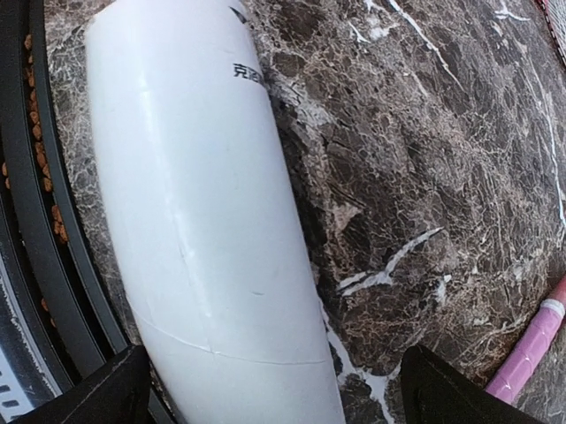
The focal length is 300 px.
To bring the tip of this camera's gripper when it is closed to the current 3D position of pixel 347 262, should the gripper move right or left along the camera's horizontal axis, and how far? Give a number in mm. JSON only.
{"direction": "right", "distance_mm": 36}

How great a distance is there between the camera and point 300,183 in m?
0.147

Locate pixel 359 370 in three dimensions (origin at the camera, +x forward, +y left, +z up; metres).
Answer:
(0.149, -0.047, -0.088)

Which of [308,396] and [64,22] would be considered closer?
[308,396]

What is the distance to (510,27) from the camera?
18.0 centimetres

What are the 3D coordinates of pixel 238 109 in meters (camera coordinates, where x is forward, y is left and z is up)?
(0.075, 0.009, 0.027)

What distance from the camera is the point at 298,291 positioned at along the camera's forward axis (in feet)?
0.262

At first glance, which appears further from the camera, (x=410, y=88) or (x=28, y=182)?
(x=410, y=88)

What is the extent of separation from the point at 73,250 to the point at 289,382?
122 millimetres

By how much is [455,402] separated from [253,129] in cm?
9.1

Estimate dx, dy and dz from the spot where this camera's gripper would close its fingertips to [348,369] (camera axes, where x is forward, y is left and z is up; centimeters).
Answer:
(5.4, -4.0, -3.4)

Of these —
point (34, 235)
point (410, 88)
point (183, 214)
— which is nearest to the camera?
point (183, 214)

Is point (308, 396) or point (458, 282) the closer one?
point (308, 396)

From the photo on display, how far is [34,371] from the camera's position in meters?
0.118

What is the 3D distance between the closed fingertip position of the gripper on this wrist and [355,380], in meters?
0.082

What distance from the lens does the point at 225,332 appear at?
0.231 feet

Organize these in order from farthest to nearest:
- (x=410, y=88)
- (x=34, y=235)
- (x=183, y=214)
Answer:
(x=410, y=88) > (x=34, y=235) > (x=183, y=214)

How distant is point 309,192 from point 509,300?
17.2 cm

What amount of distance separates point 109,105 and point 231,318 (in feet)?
0.215

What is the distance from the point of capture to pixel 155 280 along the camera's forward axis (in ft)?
0.237

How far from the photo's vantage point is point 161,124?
7.0 cm

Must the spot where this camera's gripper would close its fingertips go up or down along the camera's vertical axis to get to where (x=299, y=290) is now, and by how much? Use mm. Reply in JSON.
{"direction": "up", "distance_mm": 31}

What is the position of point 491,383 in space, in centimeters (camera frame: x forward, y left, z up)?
(15.7, -15.8, -12.5)

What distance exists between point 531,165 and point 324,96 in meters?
0.176

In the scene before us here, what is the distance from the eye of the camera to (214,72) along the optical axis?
0.241 ft

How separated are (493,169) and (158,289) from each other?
207 mm

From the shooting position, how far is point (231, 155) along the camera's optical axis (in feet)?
0.240
